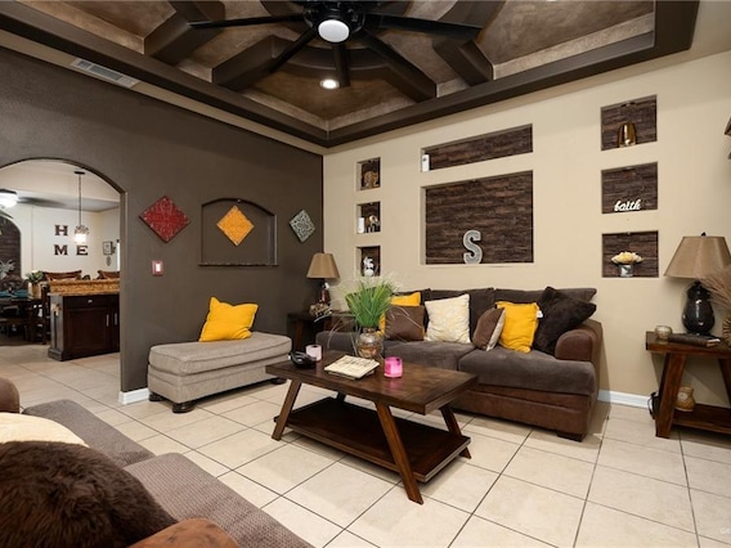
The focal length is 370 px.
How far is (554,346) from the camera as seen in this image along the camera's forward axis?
2.90 meters

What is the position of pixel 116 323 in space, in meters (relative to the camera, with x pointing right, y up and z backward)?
(-3.74, -0.75, -5.79)

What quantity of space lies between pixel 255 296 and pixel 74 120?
2.39 metres

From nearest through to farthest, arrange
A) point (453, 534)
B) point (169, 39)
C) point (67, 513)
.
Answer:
point (67, 513)
point (453, 534)
point (169, 39)

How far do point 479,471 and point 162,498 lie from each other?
1756 mm

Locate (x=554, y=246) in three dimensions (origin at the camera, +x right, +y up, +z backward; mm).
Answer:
(1860, 273, -3572)

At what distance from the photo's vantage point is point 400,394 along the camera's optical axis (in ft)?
6.64

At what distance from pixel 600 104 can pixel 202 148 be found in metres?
4.01

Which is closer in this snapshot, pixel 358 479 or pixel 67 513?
pixel 67 513

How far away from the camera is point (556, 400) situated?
256 cm

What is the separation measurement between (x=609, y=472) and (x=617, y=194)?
243 cm

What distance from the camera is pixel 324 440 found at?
2396 millimetres

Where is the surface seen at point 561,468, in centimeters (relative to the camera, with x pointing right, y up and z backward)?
(119, -118, -220)

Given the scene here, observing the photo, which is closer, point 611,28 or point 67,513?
point 67,513

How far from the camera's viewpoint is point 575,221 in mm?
3450

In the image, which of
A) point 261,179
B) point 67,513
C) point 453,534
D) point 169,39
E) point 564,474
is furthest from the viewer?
point 261,179

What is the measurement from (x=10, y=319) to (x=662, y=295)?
369 inches

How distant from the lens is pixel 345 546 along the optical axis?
5.43ft

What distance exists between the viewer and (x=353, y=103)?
4.73 metres

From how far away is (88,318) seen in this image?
18.1ft

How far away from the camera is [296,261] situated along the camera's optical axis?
5175mm

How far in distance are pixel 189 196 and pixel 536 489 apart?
401cm

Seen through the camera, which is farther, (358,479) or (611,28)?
(611,28)
